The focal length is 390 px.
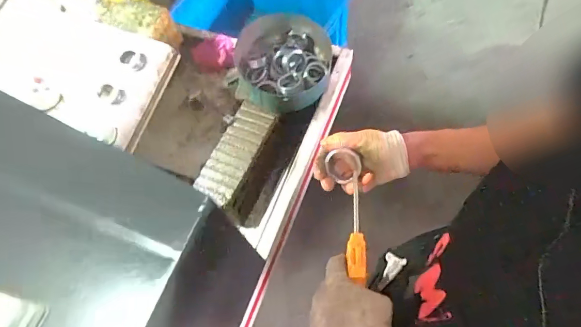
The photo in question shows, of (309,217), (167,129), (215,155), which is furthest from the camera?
(309,217)

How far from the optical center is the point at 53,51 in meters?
0.751

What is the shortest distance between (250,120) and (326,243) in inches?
29.39

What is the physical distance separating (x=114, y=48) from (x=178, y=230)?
0.539 m

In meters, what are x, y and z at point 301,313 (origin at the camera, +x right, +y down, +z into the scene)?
(0.045, 0.546, 1.406)

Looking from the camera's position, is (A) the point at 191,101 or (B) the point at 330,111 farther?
(A) the point at 191,101

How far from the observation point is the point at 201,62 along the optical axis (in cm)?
98.3

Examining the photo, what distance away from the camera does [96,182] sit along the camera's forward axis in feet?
1.115

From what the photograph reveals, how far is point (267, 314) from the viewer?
54.71 inches

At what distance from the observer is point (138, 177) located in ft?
1.137

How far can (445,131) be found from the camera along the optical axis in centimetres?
50.8

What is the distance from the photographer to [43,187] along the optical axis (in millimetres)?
329

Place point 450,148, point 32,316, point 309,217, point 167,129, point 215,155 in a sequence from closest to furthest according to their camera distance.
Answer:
point 32,316, point 450,148, point 215,155, point 167,129, point 309,217

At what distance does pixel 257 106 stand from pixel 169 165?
27.2 centimetres

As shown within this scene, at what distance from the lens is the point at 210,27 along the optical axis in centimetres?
210.1

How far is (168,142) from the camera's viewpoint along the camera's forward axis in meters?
0.932

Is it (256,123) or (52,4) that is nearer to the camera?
(256,123)

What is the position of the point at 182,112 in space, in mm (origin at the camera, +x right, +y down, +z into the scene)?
(-258, -122, 952)

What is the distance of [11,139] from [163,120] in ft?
2.115

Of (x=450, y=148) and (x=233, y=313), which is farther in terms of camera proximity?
(x=233, y=313)

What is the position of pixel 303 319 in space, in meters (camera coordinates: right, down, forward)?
(0.051, 0.566, 1.405)

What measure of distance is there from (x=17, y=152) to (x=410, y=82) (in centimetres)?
163.6

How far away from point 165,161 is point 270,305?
724 millimetres
